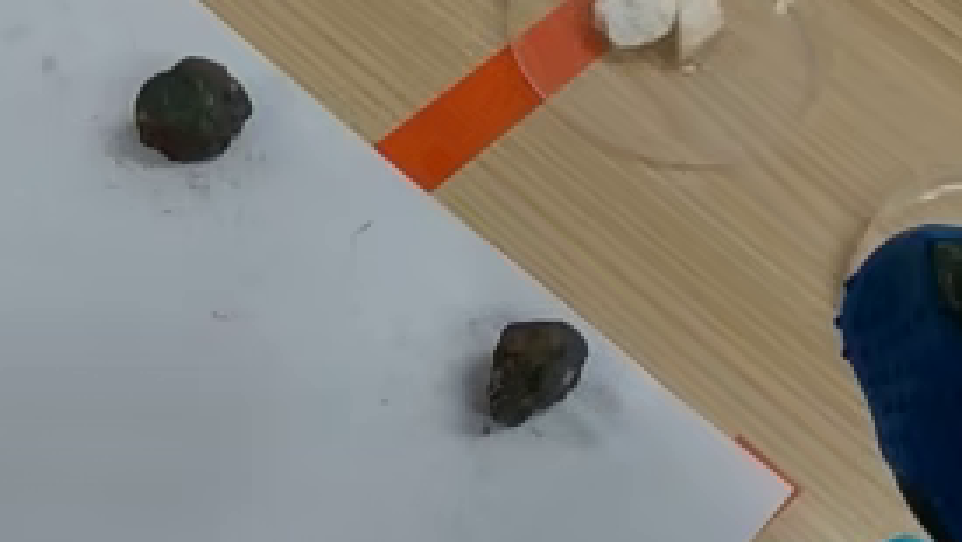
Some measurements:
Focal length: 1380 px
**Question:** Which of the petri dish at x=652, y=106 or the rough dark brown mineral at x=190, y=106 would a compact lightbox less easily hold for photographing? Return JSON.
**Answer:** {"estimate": "the petri dish"}

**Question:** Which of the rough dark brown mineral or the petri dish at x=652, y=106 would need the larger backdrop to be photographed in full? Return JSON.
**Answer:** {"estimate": "the petri dish"}

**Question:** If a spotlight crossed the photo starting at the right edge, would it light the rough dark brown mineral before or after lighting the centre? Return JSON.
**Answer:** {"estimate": "after"}

